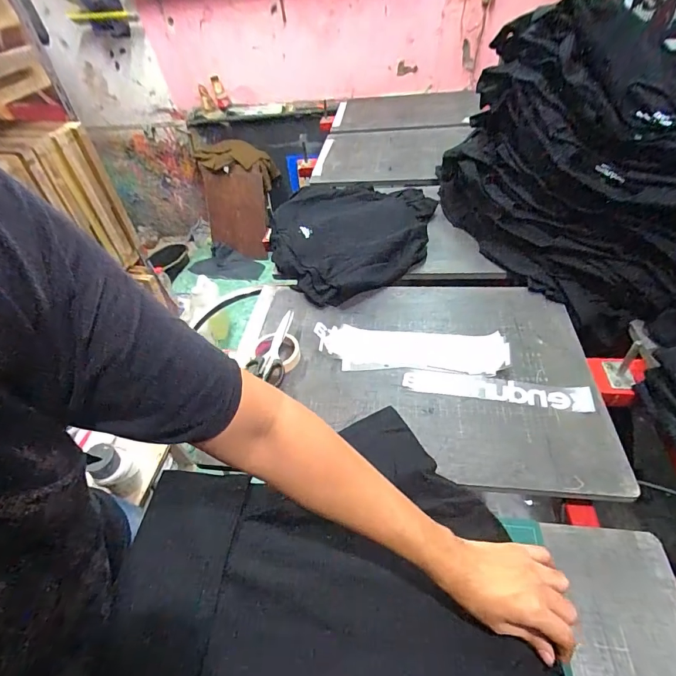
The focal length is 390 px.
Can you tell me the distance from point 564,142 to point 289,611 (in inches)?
35.63

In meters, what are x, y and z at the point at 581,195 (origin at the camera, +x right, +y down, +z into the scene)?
(0.465, -0.272, 0.755)

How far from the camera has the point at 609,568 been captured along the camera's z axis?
1.555 ft

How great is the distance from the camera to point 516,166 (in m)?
0.866

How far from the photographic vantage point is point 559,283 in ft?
2.743

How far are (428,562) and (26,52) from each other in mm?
1623

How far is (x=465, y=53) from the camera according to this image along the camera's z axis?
6.944 feet

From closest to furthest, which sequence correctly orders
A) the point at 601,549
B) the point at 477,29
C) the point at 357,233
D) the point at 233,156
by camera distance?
the point at 601,549 → the point at 357,233 → the point at 477,29 → the point at 233,156

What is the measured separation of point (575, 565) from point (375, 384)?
0.370m

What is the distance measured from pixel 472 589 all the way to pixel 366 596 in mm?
142

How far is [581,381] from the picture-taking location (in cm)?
65.9

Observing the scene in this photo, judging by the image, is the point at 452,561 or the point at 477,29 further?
the point at 477,29

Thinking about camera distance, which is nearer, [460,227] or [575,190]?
[575,190]

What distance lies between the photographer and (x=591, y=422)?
60.9 centimetres

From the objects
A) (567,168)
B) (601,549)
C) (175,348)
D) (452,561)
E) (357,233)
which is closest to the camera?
(175,348)

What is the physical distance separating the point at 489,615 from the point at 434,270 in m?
0.693

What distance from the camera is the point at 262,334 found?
805 mm

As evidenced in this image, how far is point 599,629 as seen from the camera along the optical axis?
1.428 feet

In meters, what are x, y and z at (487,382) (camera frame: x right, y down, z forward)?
(0.258, 0.076, 0.681)

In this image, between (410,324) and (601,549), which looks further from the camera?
(410,324)

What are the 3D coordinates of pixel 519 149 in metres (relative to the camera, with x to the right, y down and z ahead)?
(0.388, -0.403, 0.842)

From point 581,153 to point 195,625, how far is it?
3.194 feet

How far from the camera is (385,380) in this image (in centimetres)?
70.8
